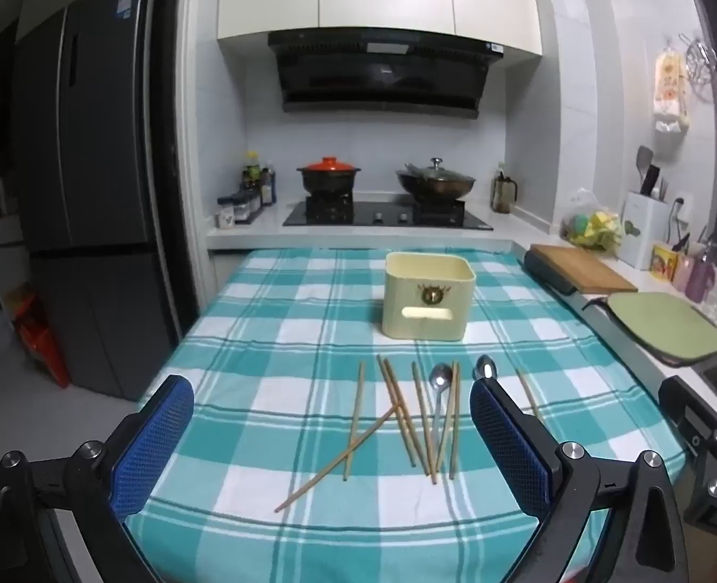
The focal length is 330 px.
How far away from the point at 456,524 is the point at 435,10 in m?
1.39

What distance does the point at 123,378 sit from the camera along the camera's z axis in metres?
1.20

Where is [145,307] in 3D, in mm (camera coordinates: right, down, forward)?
(-776, 64, 1030)

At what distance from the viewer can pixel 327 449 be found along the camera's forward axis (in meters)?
0.37

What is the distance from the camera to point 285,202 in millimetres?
1476

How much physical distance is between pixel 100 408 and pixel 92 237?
882 mm

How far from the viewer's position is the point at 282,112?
133.5 centimetres

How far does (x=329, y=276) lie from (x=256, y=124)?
97.5 cm

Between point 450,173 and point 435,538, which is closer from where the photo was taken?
point 435,538

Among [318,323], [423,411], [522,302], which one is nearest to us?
[423,411]

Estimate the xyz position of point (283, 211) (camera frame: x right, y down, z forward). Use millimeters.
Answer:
(-299, -321, 1283)

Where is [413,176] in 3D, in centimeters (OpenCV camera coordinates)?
(20.5, -41.7, 114.8)

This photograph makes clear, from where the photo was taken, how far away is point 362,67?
1108mm

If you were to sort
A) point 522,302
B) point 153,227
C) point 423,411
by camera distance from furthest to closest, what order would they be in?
point 153,227
point 522,302
point 423,411

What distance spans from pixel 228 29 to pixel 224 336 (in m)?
1.09

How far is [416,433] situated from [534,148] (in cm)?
127.4

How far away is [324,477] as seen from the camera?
33.3 centimetres

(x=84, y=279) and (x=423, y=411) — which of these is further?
(x=84, y=279)

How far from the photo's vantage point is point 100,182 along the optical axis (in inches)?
32.94

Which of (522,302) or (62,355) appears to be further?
(62,355)

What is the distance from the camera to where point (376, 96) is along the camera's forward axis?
48.50 inches

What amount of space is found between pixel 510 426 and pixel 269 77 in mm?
1621

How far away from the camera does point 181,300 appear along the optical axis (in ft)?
3.34
